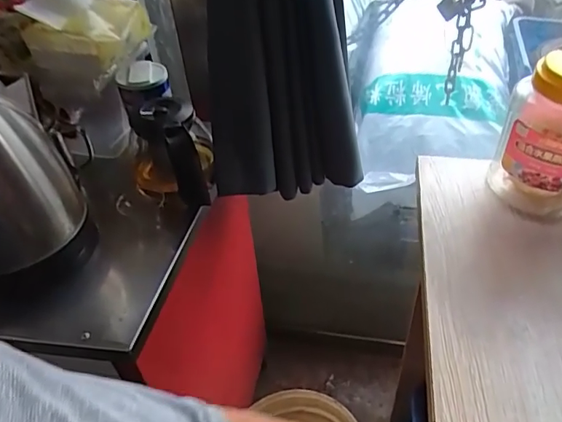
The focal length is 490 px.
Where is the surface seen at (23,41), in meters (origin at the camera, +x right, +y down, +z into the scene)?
(-0.294, -0.196, 0.619)

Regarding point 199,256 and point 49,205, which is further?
point 199,256

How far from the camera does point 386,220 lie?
1.17m

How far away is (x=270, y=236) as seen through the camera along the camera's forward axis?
1197 millimetres

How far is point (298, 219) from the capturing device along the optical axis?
113.3 centimetres

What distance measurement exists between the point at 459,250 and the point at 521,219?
0.305 feet

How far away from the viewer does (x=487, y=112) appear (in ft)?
3.78

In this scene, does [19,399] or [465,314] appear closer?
[19,399]

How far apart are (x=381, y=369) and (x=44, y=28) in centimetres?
100.5

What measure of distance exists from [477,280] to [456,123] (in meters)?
0.69

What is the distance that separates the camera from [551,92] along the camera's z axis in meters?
0.48

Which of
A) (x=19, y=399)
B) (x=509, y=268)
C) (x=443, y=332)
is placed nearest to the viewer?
(x=19, y=399)

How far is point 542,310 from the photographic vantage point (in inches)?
17.62

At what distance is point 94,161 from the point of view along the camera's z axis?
74.5cm

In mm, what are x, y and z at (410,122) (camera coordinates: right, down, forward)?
(305, -205, 1107)

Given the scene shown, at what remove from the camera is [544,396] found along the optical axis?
1.251ft

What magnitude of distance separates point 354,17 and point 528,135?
1.14 m

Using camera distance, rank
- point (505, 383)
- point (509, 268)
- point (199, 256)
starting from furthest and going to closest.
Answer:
point (199, 256)
point (509, 268)
point (505, 383)

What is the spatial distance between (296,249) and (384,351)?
341mm

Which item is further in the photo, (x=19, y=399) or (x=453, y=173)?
(x=453, y=173)

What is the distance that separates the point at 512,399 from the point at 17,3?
2.158 ft

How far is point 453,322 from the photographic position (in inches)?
17.55

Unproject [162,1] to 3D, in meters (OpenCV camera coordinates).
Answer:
(-0.175, -0.318, 0.780)
